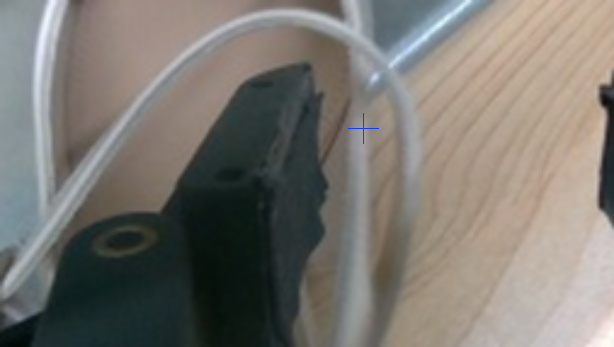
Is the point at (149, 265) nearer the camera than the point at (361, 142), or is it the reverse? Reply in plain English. Of the point at (149, 265) and the point at (361, 142), the shallower in depth is the point at (149, 265).
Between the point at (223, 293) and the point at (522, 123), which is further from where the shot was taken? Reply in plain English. Measured from the camera, the farther of the point at (522, 123) and the point at (223, 293) is the point at (522, 123).
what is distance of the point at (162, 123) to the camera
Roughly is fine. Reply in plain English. The photo places the point at (162, 123) at a depth of 19 centimetres.
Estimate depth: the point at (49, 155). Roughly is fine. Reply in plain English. In camera coordinates, the point at (49, 155) has a depth of 19 centimetres.
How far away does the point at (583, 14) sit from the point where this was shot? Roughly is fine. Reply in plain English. From the lens, the point at (583, 14) is about 19 centimetres away.
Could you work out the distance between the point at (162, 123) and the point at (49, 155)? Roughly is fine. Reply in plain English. The distance from the point at (162, 123) to the point at (49, 155) is 3 centimetres.
